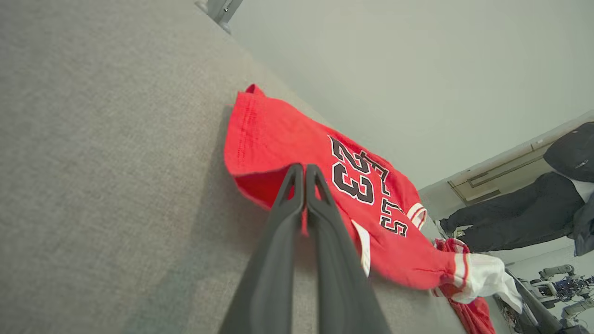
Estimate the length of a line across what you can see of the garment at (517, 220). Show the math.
Physical span ≈ 37.5 cm
Opposite edges: (506, 193), (528, 245)
Apparent span = √((528 - 506)² + (245 - 193)²) = 56 px
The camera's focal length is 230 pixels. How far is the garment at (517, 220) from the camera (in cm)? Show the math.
Depth = focal length × physical span / apparent span = 230 × 37.5 / 56 = 154.0 cm
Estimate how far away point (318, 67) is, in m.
0.632
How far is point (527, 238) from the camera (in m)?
1.439
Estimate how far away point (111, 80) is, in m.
0.152
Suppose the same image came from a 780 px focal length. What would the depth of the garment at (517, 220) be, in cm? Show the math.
Depth = focal length × physical span / apparent span = 780 × 37.5 / 56 = 522.3 cm
